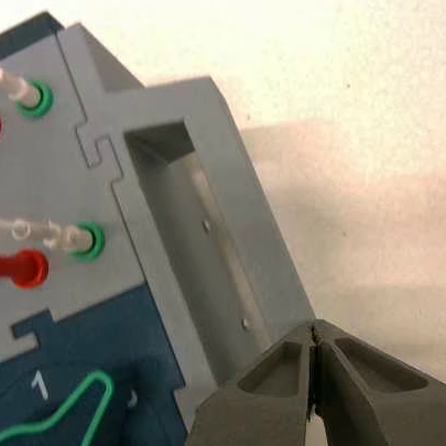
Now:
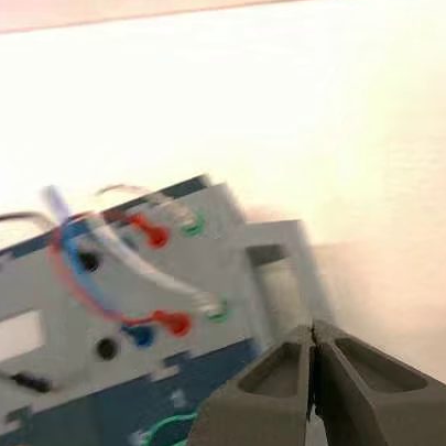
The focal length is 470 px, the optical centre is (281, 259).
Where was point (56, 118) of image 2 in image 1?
out of view
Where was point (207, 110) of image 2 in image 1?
out of view
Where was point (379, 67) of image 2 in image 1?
out of view
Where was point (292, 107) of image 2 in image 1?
out of view
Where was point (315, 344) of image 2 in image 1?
on the gripper
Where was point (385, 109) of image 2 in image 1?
out of view
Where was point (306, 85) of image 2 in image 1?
out of view
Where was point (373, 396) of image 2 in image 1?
on the gripper
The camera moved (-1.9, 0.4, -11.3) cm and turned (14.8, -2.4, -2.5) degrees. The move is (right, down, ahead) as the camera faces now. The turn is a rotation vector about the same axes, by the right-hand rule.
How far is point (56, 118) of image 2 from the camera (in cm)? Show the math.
Match in image 1: out of view, so can't triangulate
Depth by eye ~ 43.3 cm
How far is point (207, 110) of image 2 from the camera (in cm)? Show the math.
Match in image 1: out of view, so can't triangulate
Depth by eye ~ 41.1 cm
